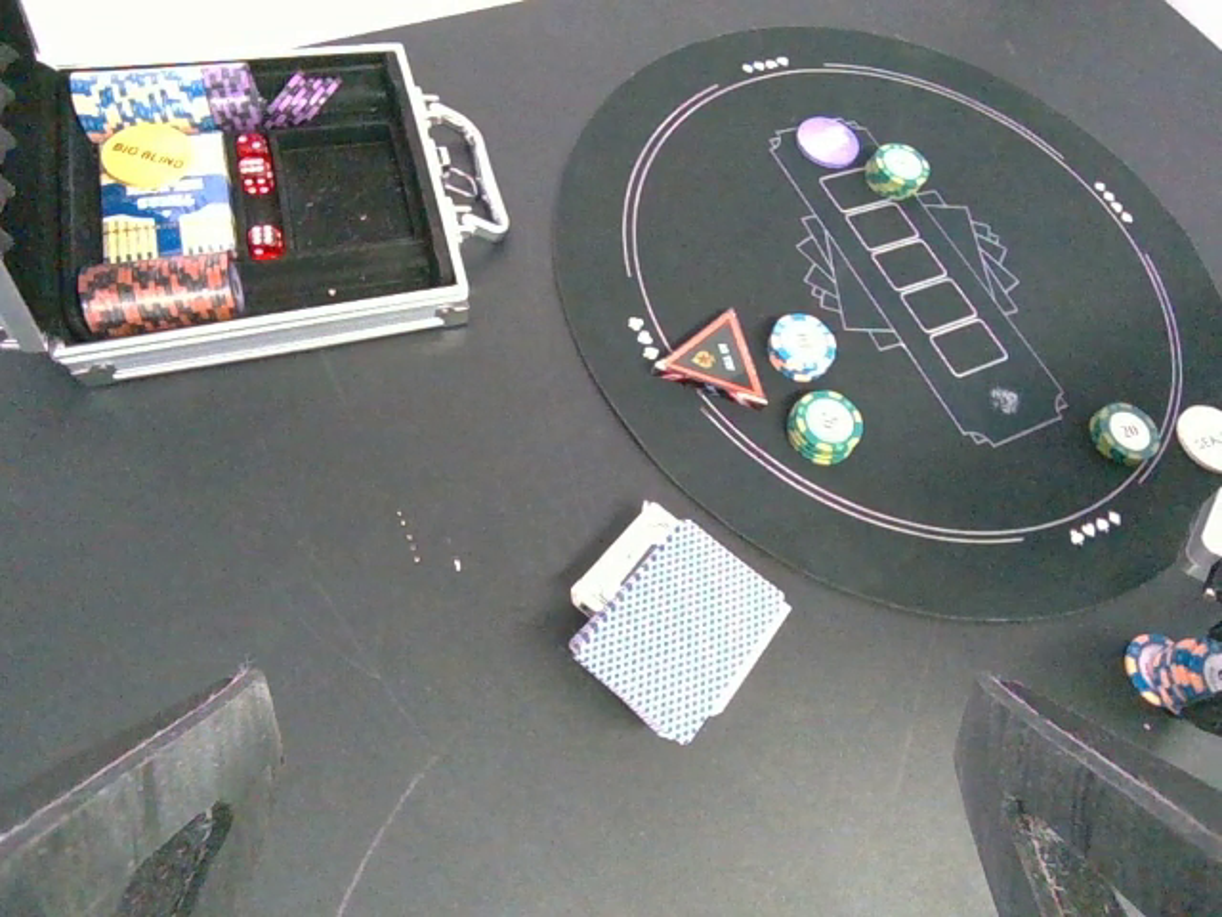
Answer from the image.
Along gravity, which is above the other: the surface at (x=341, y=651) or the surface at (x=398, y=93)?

The surface at (x=398, y=93) is higher.

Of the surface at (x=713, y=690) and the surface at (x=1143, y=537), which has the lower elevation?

The surface at (x=1143, y=537) is lower.

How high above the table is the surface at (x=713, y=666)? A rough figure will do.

Its height is 3 cm.

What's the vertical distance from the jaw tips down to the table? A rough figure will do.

The tips are 27 cm up.

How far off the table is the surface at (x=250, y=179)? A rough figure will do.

Its height is 2 cm.

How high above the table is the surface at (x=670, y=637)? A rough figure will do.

It's 3 cm up.

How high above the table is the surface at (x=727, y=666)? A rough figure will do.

It's 3 cm up.

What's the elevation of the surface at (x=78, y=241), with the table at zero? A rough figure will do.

It's 4 cm up.

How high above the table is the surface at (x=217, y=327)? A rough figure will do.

Its height is 3 cm.

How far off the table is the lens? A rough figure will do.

It's 37 cm up.

